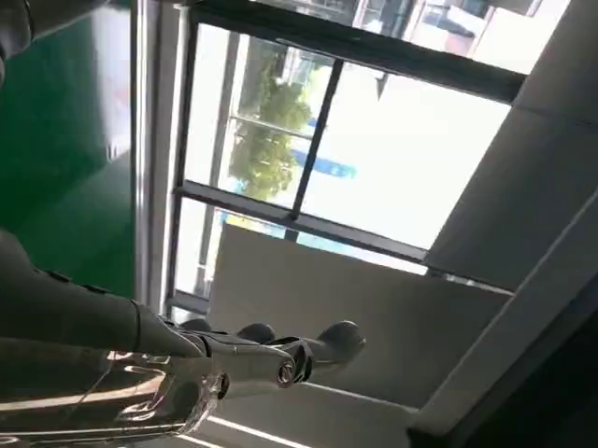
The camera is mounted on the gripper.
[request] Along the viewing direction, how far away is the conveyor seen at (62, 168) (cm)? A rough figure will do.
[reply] Looks like 71 centimeters.
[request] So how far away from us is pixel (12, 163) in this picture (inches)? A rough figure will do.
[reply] The camera is 23 inches from pixel (12, 163).
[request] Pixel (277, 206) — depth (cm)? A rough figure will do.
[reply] Roughly 324 centimeters from the viewpoint.
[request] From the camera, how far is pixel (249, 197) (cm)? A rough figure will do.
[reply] Depth: 324 centimeters.
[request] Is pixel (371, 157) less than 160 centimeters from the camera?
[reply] No
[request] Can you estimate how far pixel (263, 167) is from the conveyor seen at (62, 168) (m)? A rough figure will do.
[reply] That's roughly 2.42 meters.
